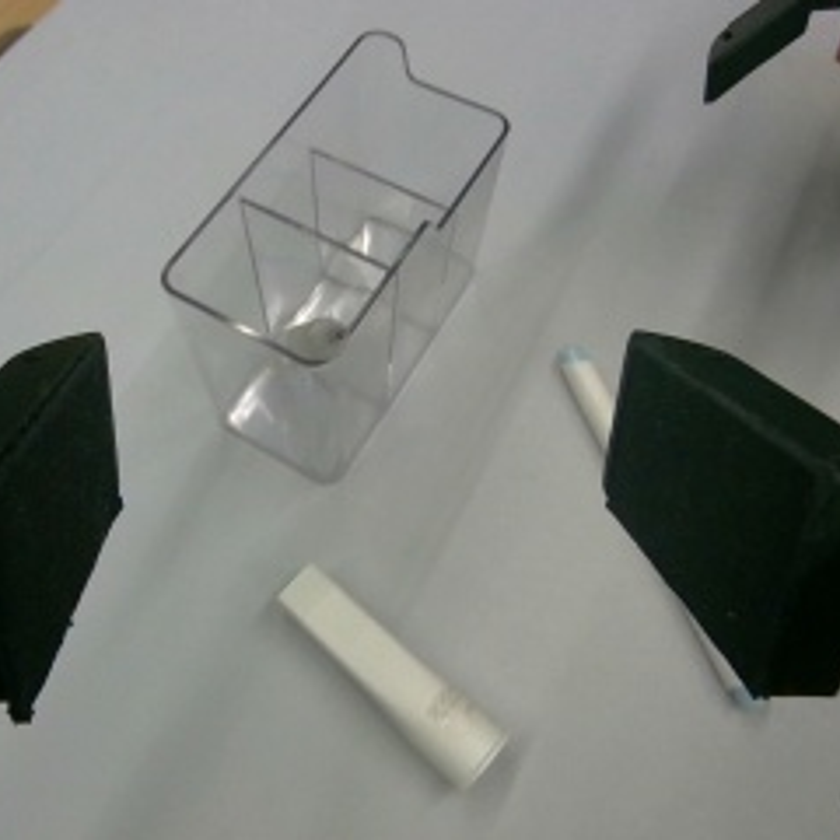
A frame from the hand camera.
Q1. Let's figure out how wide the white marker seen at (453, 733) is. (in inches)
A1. Close to 0.7 in.

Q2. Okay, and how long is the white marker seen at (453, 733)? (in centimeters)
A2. Looks like 8.7 cm.

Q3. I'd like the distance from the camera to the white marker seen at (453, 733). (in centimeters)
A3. Roughly 24.8 cm.

